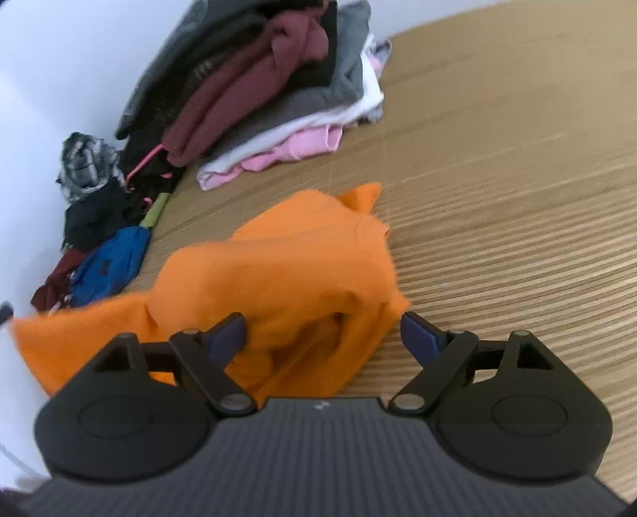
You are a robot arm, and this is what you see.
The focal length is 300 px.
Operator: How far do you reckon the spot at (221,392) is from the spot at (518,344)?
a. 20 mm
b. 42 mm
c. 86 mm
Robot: c
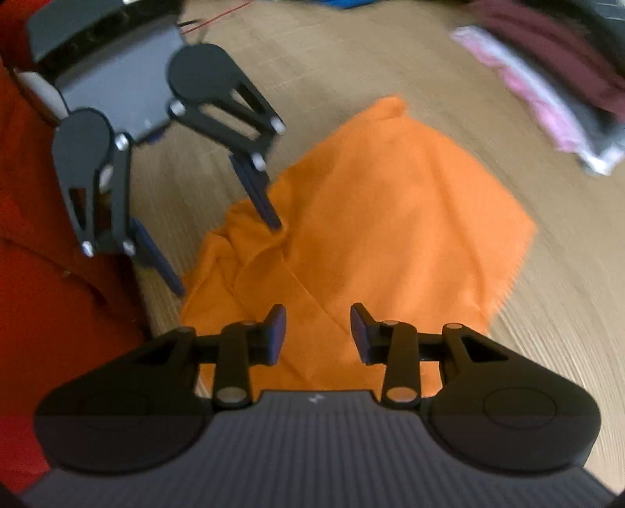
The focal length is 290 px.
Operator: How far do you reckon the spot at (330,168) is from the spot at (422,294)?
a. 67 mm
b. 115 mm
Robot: b
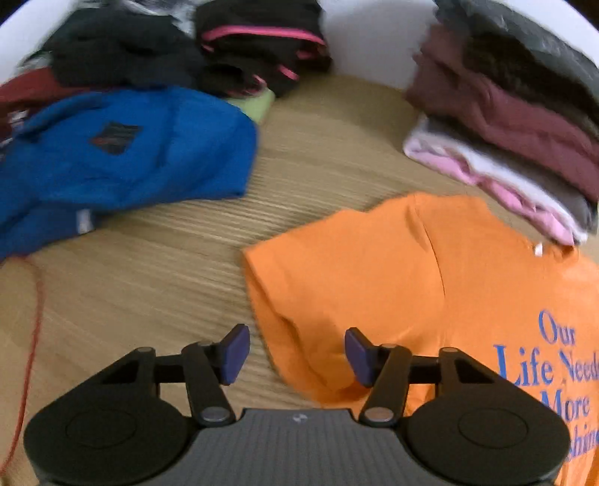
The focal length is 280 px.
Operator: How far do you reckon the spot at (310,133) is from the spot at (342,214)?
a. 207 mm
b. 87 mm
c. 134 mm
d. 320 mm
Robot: c
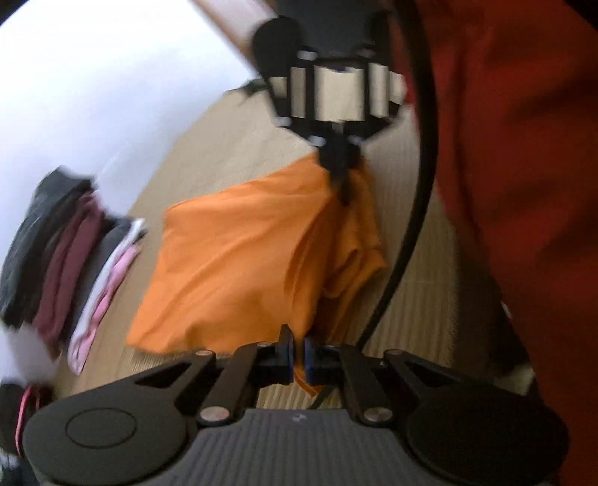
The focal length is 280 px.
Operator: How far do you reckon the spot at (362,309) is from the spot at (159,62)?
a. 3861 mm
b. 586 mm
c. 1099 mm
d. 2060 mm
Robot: c
